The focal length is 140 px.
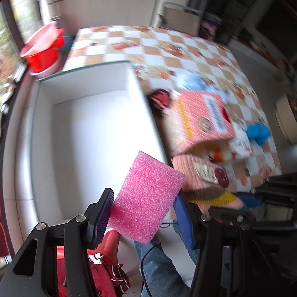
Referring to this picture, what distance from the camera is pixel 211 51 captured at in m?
0.508

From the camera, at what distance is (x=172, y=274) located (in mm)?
259

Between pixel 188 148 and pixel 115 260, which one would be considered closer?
pixel 188 148

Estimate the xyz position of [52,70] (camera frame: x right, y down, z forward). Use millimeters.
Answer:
(-841, -717, 888)

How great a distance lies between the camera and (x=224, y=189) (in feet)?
0.459

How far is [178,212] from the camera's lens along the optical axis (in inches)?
3.80

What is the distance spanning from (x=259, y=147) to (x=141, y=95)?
1.439 ft

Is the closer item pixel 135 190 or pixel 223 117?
pixel 135 190

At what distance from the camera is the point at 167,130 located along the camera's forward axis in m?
0.244

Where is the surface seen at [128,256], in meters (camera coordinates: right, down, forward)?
(-0.116, 0.648, 0.658)

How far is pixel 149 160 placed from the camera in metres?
0.107

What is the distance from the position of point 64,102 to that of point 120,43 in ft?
1.006

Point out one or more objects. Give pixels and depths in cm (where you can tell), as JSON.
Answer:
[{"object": "checkered worktop", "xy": [169, 49], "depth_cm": 44.2}, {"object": "white box", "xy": [91, 127], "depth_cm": 28.8}, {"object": "pink sponge", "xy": [146, 198], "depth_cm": 10.0}, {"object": "red plastic basin", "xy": [42, 49]}, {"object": "pink carton", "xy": [201, 118], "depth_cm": 17.0}]

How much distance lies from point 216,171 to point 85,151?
0.241m

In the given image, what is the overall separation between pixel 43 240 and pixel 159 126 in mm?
307

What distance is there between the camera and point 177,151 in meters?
0.217

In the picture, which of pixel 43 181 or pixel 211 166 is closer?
pixel 211 166

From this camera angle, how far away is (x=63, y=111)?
11.28 inches
